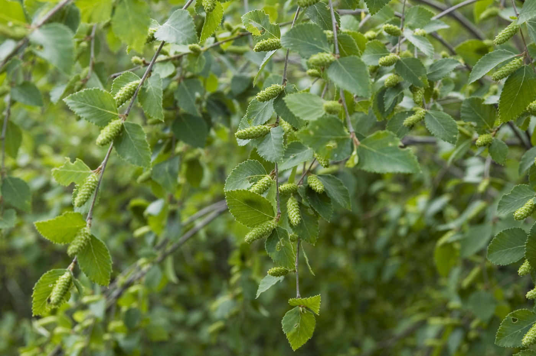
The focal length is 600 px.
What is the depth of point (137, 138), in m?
0.383
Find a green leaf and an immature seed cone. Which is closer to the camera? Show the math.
Green leaf: pixel (386, 155), depth: about 32.6 cm
Immature seed cone: pixel (252, 132), depth: about 36.5 cm
Comparison: 32.6 < 36.5
Closer to the camera: green leaf
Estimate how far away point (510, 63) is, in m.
0.396
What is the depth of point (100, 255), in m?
0.377
